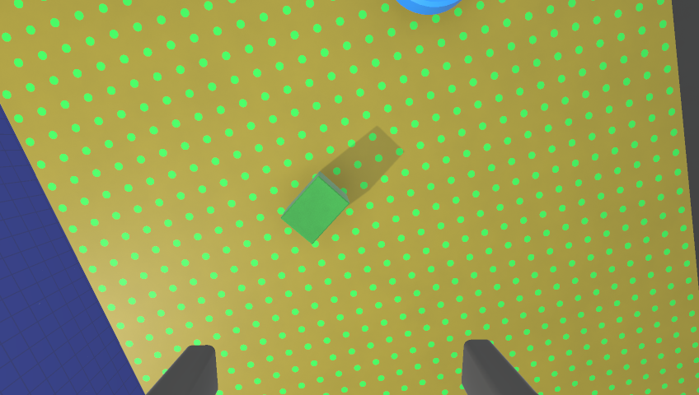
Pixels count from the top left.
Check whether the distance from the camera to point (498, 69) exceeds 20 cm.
yep

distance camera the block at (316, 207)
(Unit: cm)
27

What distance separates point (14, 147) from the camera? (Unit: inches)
22

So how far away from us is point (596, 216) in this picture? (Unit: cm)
34

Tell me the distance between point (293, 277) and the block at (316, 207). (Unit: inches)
4

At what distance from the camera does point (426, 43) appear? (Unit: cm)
30

